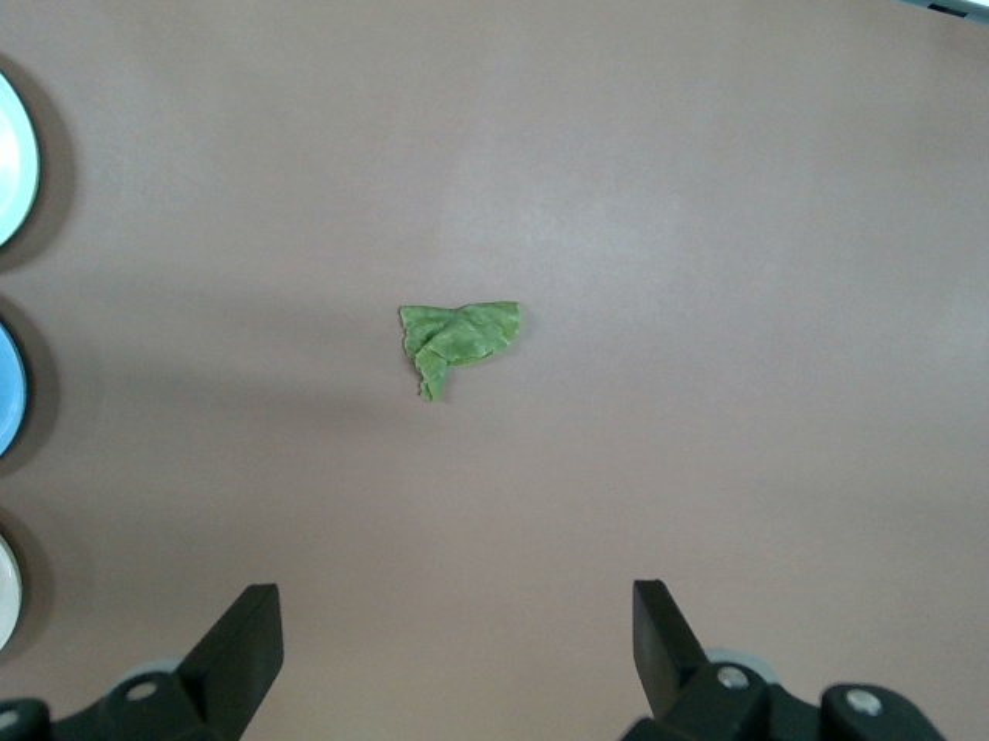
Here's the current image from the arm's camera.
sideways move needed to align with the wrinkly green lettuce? I'd say 2.4 centimetres to the left.
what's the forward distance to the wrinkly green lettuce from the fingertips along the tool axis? 40.3 centimetres more.
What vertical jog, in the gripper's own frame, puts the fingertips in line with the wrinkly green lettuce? Go 4.2 centimetres up.
